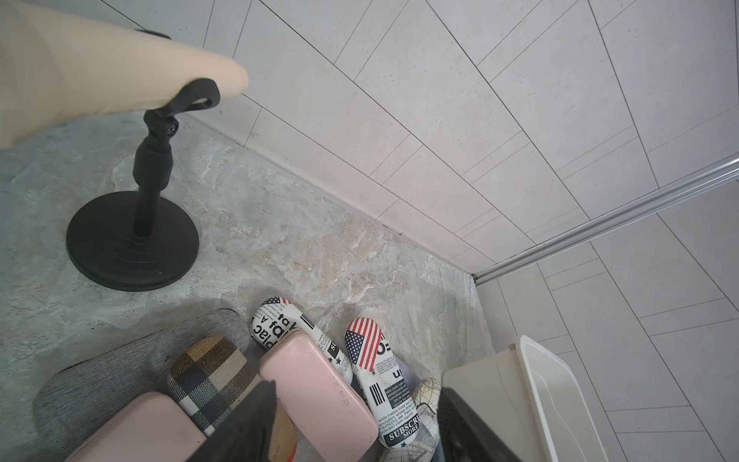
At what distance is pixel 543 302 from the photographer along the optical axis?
0.699 m

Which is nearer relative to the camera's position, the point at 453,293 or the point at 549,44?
the point at 549,44

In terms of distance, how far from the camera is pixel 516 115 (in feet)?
1.460

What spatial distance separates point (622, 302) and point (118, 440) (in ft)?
2.818

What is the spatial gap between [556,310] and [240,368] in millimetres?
759

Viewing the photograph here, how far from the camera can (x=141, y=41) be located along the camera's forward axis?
12.5 cm

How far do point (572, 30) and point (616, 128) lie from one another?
0.713 feet

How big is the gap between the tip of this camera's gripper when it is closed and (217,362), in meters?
0.202

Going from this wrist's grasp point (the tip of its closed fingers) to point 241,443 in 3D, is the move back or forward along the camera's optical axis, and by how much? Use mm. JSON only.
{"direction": "back", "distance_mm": 29}

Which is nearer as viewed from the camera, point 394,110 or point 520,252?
point 394,110

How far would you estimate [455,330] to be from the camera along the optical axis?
61.6cm

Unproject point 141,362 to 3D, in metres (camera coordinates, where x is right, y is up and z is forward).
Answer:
(-0.190, -0.098, 0.224)

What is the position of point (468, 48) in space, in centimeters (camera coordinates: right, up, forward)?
(15.7, 26.1, 36.9)

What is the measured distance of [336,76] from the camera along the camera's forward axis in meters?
0.397

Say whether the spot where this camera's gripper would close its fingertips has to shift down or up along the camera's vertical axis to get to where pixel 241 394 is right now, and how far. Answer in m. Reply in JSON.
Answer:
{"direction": "down", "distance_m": 0.084}

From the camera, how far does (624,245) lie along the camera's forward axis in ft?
1.989

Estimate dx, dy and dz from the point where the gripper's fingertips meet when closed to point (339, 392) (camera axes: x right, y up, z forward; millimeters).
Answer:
(-23, -117, 211)

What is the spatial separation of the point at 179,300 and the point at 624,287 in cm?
85.6

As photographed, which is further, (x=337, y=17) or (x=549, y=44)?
(x=549, y=44)

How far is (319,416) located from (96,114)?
1.013 feet

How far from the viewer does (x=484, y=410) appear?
0.419 meters

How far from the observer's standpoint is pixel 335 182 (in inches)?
21.45

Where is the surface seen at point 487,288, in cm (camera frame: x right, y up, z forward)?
(41.6, -14.2, 83.3)

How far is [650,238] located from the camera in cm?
57.5

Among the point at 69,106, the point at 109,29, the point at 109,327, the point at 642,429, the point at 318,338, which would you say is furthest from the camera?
the point at 642,429

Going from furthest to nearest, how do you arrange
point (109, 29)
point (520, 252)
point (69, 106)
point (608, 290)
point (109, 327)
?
point (520, 252) → point (608, 290) → point (109, 327) → point (109, 29) → point (69, 106)

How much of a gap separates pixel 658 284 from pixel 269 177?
0.818 meters
